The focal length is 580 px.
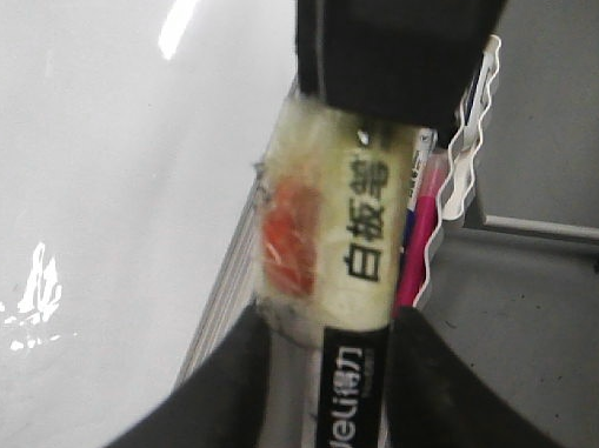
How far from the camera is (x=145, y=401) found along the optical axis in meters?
0.241

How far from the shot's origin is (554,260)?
1.063 m

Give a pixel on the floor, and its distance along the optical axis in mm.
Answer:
(586,102), 1165 mm

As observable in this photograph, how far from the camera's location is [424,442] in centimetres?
8.5

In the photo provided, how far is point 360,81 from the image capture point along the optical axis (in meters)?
0.098

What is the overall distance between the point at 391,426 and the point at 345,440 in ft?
0.035

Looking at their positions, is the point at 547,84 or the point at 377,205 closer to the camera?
the point at 377,205

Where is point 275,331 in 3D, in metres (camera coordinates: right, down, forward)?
(-0.005, 0.021, 0.116)

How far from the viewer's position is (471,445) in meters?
0.071

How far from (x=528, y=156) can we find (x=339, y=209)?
3.784 feet

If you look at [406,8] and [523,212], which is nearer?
[406,8]

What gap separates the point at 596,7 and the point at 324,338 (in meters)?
1.404

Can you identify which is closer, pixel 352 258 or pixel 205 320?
pixel 352 258

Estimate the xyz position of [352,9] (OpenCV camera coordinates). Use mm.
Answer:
(8, -34, 90)

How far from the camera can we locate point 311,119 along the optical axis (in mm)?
105

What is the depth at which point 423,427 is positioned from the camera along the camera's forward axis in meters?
0.085

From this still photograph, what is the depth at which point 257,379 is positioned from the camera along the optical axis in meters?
0.096
